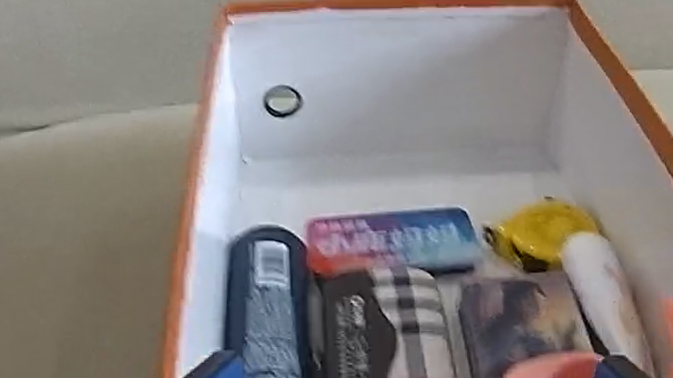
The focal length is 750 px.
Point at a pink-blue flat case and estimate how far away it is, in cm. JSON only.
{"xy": [395, 238], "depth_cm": 41.8}
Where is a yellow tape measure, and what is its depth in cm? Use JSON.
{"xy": [540, 228], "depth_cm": 41.2}
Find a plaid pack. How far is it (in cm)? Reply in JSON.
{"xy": [400, 346], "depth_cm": 35.8}
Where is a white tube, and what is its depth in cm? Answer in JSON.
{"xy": [610, 306], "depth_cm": 35.8}
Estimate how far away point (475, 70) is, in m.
0.446
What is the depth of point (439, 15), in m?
0.419
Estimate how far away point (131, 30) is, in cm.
56.9
